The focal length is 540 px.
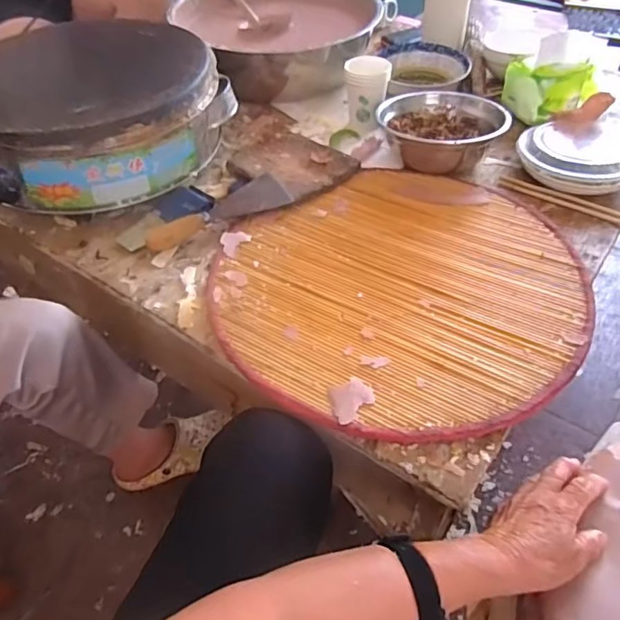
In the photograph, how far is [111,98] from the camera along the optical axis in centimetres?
67.3

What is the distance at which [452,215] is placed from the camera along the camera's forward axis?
0.71 metres

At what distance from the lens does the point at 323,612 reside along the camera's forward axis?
33.6cm

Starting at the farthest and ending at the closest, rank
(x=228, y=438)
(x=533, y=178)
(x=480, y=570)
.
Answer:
(x=533, y=178) > (x=228, y=438) > (x=480, y=570)

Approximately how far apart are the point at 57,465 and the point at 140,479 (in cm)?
17.5

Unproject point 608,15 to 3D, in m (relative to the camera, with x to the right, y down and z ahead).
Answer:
(0.864, -0.852, 1.570)

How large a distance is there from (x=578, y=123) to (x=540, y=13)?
5.702ft

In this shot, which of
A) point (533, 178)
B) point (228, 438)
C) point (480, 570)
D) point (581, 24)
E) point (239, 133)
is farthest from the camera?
point (581, 24)

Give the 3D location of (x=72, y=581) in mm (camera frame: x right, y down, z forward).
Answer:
(-376, 430, 859)

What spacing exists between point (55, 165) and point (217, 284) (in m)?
0.25

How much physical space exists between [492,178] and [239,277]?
40.8 centimetres

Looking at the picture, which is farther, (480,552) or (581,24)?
(581,24)

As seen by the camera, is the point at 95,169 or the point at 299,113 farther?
the point at 299,113

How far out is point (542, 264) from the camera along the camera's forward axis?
0.65 metres

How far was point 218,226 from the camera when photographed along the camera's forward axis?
28.86 inches

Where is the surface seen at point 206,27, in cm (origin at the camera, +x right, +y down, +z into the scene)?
(-19.1, -52.2, 100.2)

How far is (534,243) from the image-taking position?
26.38 inches

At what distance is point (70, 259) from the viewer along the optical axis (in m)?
0.70

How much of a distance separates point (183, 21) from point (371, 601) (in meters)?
0.99

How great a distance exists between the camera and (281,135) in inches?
34.23

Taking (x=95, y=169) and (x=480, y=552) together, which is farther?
(x=95, y=169)

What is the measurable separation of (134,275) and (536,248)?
1.631 ft

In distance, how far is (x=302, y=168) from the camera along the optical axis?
2.596 feet
